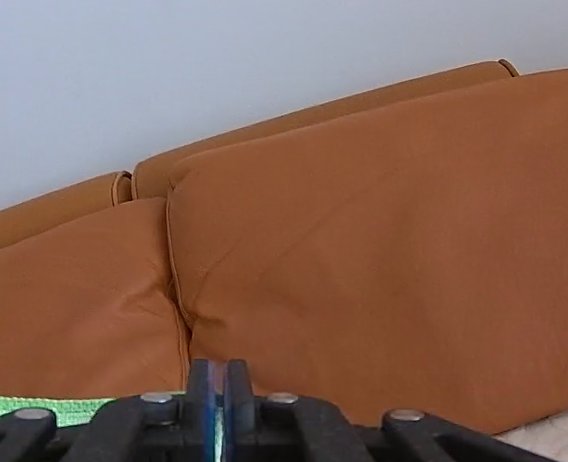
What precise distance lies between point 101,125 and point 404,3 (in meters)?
0.551

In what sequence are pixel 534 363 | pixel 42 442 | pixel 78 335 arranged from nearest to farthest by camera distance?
pixel 42 442, pixel 534 363, pixel 78 335

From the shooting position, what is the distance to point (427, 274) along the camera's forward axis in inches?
22.32

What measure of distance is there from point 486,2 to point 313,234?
1.788 feet

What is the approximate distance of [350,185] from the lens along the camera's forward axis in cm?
62.9

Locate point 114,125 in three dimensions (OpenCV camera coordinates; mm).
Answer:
(-286, -181, 940)

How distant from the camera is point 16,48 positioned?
3.095 ft

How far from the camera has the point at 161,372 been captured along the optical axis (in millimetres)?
619

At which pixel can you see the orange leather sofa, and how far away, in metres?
[460,244], 0.572 metres

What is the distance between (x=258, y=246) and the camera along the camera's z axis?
0.635 meters

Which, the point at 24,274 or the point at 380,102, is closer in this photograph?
the point at 24,274

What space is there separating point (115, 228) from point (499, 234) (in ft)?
1.553

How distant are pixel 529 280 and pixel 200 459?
51.8 centimetres

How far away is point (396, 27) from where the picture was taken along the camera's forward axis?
2.872ft

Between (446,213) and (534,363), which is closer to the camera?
(534,363)

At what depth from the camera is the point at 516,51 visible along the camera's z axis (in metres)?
0.862

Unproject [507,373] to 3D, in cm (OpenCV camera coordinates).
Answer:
(21.7, 13.5, 51.0)

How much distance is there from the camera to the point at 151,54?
920 mm
